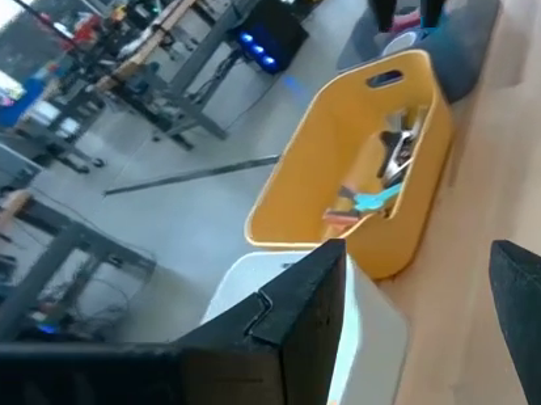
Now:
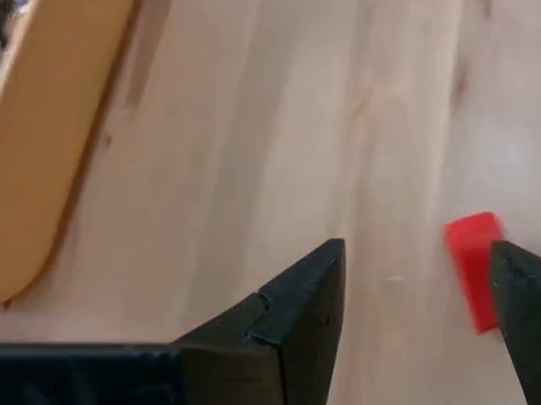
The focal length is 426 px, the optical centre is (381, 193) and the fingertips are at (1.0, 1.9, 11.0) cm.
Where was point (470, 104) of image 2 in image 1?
out of view
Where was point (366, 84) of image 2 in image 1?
out of view
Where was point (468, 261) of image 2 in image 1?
out of view
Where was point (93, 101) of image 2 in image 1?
[434, 184]
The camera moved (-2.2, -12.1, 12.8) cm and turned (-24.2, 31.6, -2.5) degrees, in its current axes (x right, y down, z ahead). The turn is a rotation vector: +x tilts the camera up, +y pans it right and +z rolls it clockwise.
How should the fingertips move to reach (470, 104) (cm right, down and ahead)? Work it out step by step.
In image 1: out of view, so can't triangulate
Depth by eye ≈ 17.1 cm
Right of the camera = (x - centre x) * depth / focal length = (470 - 381) * 17.1 / 426 = 3.6 cm
Down from the camera = (y - centre y) * depth / focal length = (104 - 193) * 17.1 / 426 = -3.6 cm
From the fingertips = (right, down, depth) - fingertips = (3.6, -3.6, 17.1) - (1.0, 1.9, 11.0) = (2.6, -5.5, 6.1) cm
If I closed now, would that point be between the fingertips? no
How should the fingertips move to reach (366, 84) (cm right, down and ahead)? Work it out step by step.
In image 1: out of view, so can't triangulate
Depth by eye ≈ 17.7 cm
Right of the camera = (x - centre x) * depth / focal length = (366 - 381) * 17.7 / 426 = -0.6 cm
Down from the camera = (y - centre y) * depth / focal length = (84 - 193) * 17.7 / 426 = -4.5 cm
From the fingertips = (right, down, depth) - fingertips = (-0.6, -4.5, 17.7) - (1.0, 1.9, 11.0) = (-1.6, -6.4, 6.7) cm
If I closed now, would that point be between the fingertips? no
